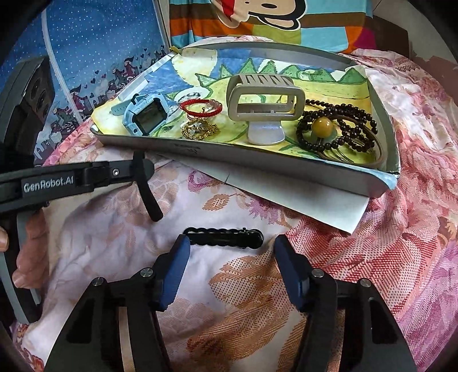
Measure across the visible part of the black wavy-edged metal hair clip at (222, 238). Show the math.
Real size ≈ 1.3 cm
Opposite edges: (222, 246), (223, 228)
Size in the image = sqrt((223 - 222)^2 + (246 - 228)^2) = 18 px
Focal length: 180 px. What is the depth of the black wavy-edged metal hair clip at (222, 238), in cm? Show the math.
Distance from the camera = focal length * real size / size in the image = 180 * 1.3 / 18 = 13.0 cm
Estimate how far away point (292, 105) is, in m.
0.128
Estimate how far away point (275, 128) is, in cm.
13.8
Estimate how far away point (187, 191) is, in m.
0.143
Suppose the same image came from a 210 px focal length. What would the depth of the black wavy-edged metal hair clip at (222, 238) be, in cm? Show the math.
Distance from the camera = focal length * real size / size in the image = 210 * 1.3 / 18 = 15.2 cm
